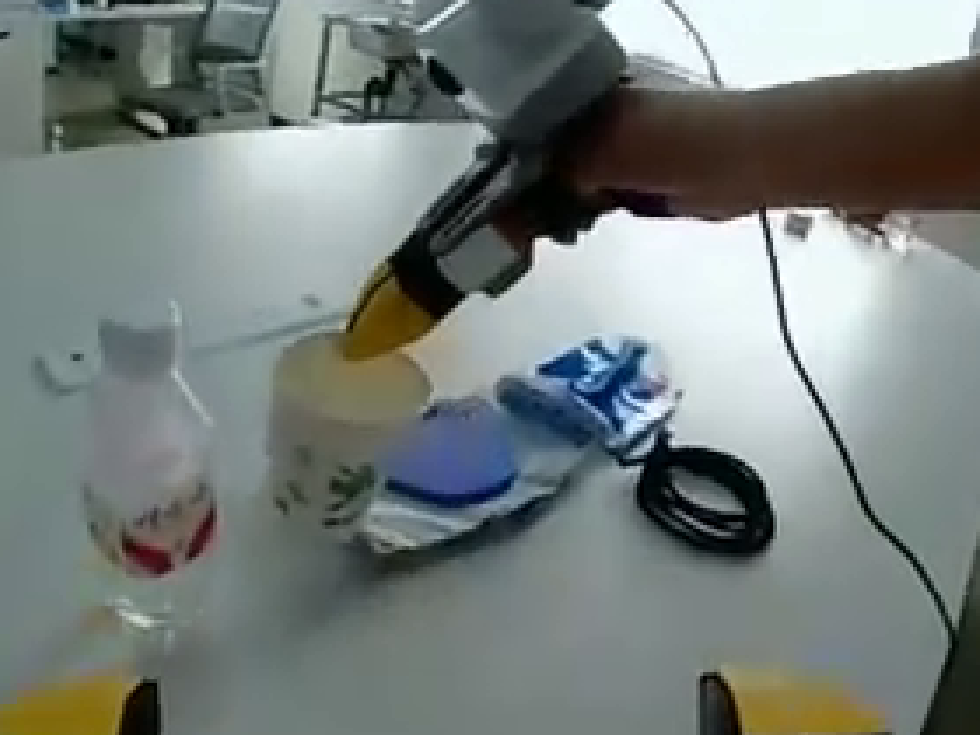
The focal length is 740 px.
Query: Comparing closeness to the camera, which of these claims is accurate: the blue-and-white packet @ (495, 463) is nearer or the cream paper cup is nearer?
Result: The cream paper cup is nearer.
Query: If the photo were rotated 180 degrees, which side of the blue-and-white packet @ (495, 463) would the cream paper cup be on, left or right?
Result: Right.
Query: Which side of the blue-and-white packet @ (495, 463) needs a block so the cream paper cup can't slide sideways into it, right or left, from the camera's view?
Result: Left.
